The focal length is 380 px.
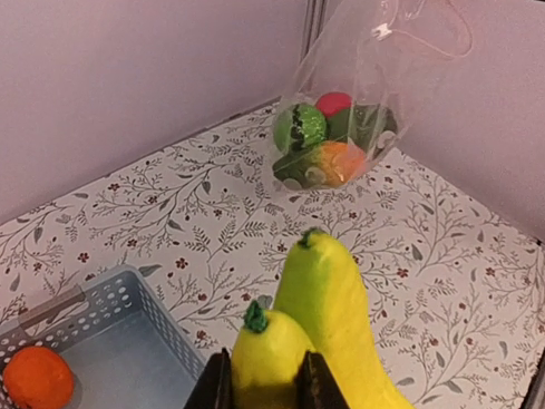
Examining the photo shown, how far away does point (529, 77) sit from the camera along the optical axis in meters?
0.543

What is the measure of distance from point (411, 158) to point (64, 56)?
2.141ft

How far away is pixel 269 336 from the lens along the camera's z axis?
8.4 cm

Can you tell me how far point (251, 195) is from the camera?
61.3 centimetres

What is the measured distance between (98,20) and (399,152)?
604 mm

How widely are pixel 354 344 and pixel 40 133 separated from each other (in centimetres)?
54.8

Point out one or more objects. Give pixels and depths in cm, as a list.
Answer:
- bananas [329, 303]: 9.8 cm

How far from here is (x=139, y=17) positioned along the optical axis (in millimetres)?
501

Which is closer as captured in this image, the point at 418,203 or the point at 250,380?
the point at 250,380

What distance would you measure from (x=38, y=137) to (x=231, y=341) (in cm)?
40.0

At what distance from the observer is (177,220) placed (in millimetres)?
559

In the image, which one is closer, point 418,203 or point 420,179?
point 418,203

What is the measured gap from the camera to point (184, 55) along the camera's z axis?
608mm

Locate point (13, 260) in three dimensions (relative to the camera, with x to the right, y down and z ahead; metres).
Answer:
(-0.373, 0.088, 0.461)

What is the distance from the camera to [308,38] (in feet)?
2.680

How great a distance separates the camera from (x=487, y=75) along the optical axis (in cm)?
60.0

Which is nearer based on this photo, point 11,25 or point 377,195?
point 11,25

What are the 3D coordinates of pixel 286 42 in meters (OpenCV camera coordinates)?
(0.033, -0.355, 0.785)
